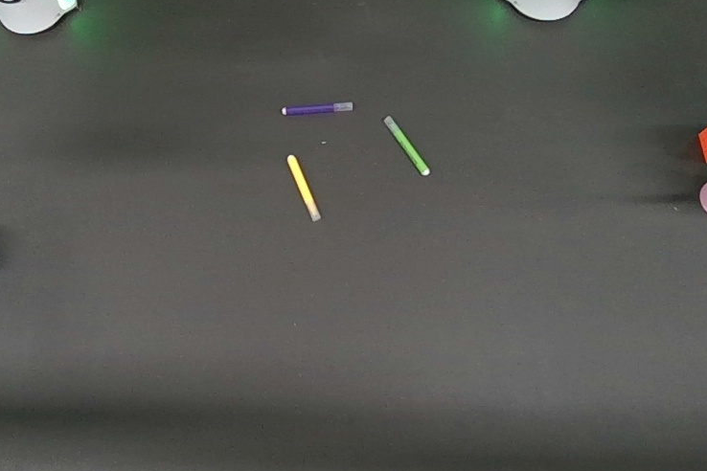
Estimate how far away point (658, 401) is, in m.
0.97
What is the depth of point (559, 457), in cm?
94.9
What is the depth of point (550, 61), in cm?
119.3
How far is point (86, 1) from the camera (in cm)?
128.9
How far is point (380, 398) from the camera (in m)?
0.99
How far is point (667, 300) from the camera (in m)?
1.02
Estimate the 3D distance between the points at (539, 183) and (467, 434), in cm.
45.2
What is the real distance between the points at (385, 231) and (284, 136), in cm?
25.8
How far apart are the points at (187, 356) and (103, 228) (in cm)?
27.6
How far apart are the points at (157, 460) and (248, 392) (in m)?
0.18
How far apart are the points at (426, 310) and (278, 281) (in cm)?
25.2
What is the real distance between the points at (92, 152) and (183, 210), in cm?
21.2
